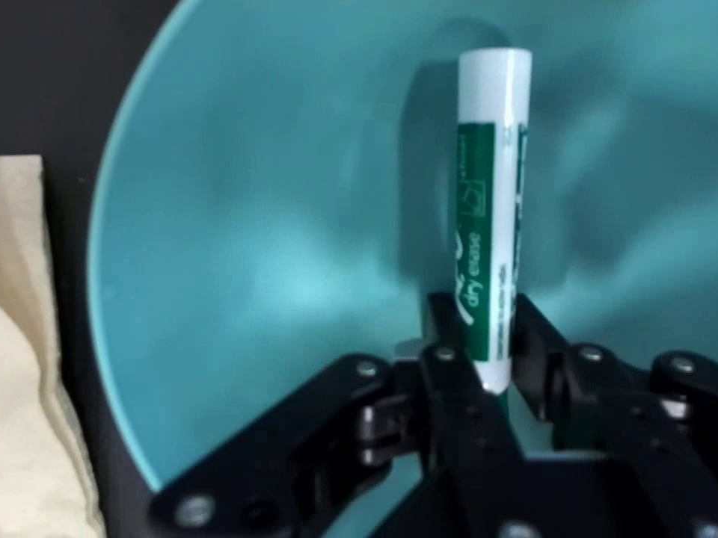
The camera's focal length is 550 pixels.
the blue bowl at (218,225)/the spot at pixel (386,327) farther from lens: The spot at pixel (386,327).
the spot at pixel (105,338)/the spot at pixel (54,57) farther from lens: The spot at pixel (54,57).
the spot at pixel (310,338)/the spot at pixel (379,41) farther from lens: The spot at pixel (310,338).
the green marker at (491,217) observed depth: 0.138 m.
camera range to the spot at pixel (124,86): 0.162 m.
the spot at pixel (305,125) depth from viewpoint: 0.150 m.
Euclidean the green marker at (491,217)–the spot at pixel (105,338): 0.095 m.
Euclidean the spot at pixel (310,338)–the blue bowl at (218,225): 0.046 m.
